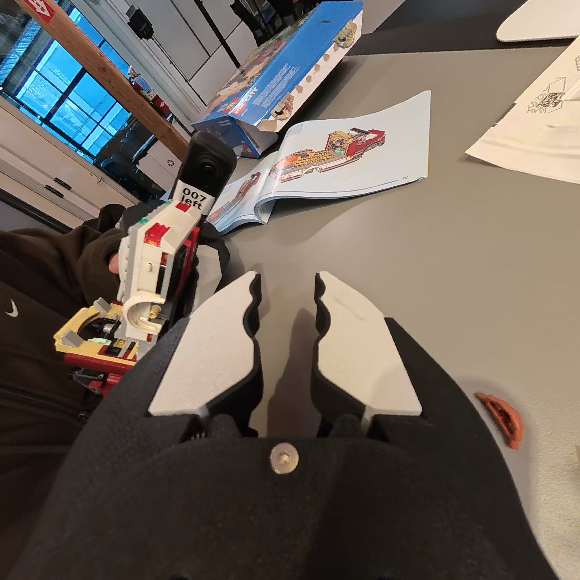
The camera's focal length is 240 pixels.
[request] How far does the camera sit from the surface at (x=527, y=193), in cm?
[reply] 14.4 cm.
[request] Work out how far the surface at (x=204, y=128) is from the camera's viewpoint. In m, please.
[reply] 0.493 m.
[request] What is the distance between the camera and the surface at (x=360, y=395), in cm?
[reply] 6.6 cm.
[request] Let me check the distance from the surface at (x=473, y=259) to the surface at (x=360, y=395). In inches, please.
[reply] 5.0 in.
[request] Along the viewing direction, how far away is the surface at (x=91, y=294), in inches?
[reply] 13.7 in.
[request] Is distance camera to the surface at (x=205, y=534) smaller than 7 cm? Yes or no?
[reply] Yes.
